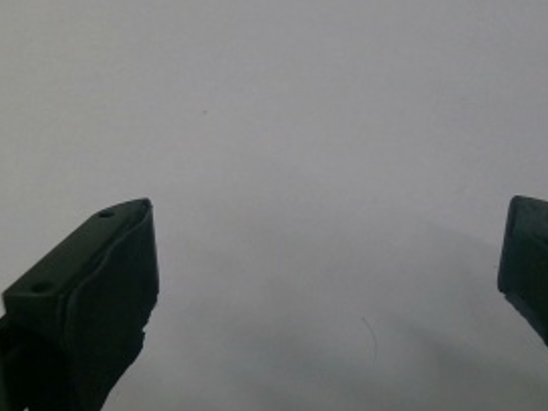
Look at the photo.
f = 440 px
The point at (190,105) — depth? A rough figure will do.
18 cm.
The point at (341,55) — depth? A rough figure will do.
19 cm.
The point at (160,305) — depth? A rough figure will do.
13 cm.
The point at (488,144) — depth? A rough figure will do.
15 cm.
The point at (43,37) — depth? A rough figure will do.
23 cm.
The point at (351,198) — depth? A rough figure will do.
15 cm.
